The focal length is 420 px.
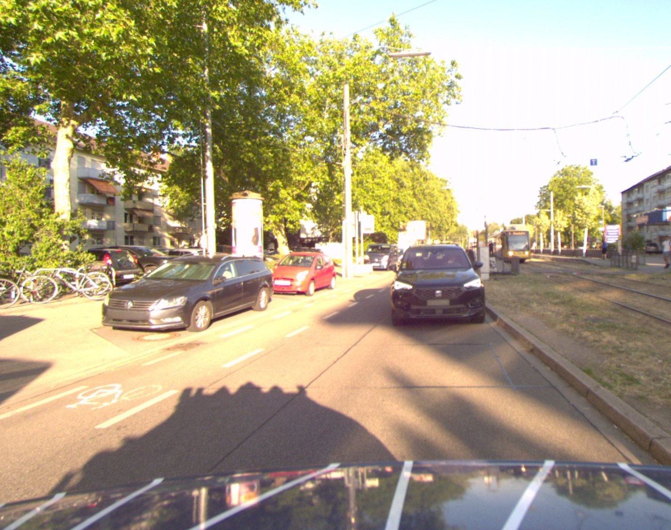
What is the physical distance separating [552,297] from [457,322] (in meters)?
5.08

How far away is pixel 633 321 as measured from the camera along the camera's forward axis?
7610 mm

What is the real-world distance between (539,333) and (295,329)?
16.7 feet

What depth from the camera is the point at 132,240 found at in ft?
188

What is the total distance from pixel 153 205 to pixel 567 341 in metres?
59.4

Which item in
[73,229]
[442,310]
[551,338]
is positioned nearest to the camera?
[551,338]

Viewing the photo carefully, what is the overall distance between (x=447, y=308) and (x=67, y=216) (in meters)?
12.6

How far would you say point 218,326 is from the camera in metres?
10.1

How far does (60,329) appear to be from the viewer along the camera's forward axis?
9614 millimetres

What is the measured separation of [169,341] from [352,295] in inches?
303

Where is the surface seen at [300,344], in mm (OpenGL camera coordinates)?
(-551, -1452, -7940)

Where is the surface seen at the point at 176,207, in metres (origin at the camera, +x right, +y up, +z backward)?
(-17.51, 6.73, -51.86)

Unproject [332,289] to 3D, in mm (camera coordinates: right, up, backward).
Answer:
(32, -955, -16747)

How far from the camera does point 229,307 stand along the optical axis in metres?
9.79

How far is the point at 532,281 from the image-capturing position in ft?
53.3

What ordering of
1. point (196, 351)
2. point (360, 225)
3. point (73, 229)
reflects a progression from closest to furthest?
point (196, 351), point (73, 229), point (360, 225)

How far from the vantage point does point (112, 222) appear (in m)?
52.9

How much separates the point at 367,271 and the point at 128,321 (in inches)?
736

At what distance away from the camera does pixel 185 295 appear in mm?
8686

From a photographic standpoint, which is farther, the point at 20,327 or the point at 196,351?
the point at 20,327

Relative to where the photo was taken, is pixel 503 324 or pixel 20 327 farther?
pixel 20 327

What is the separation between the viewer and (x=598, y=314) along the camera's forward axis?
8221 mm

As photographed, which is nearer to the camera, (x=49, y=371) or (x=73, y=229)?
(x=49, y=371)
